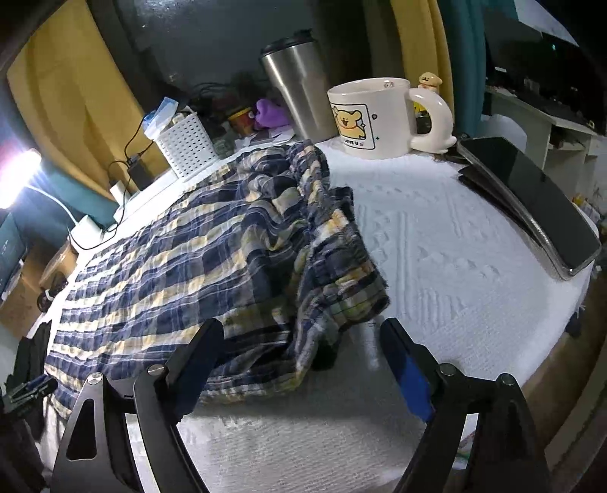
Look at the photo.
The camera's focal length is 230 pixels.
Would you say the surface at (395, 436) lies more than 4.4 centimetres from where the camera is? Write 1 for yes and 0 for no.
=> 1
Figure out the depth difference between the surface at (169, 269) and the closer surface at (281, 353)
=> around 7.2 centimetres
Of the surface at (161, 121) and the surface at (418, 407), which sits deeper in the scene?
=> the surface at (161, 121)
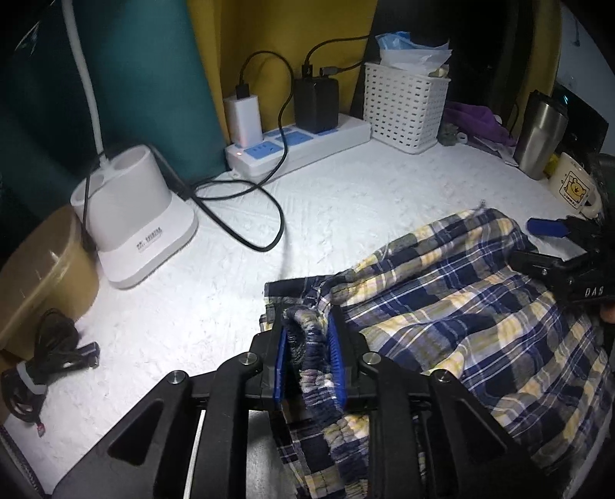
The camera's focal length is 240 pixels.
Would you say the surface at (195, 214) lies more than 30 centimetres from where the camera is? Write 1 for yes and 0 for no.
=> 0
Figure out the depth difference between the surface at (389, 159) and the closer surface at (478, 219)
=> around 12.4 centimetres
Of the surface at (151, 291) and the surface at (469, 98), which sits deeper in the scene?
=> the surface at (469, 98)
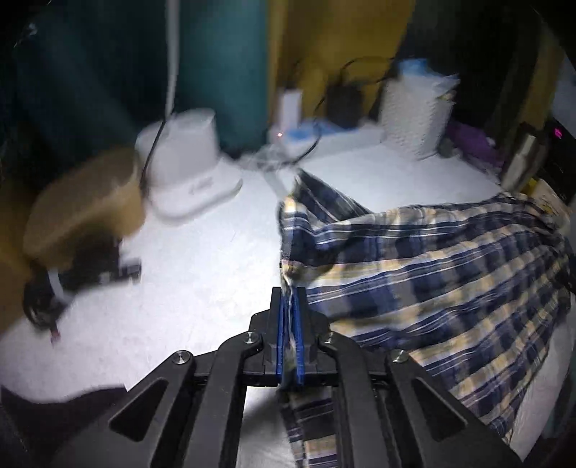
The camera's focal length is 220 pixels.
Would you say the surface at (210, 283) lies more than 30 centimetres from where the camera is? Write 1 for yes and 0 for no.
=> 0
Figure out the depth difference between the surface at (363, 177) and the closer surface at (348, 331)
=> around 13.1 centimetres
Of the surface at (166, 318) and the surface at (195, 382), which sits deeper in the scene?
=> the surface at (166, 318)
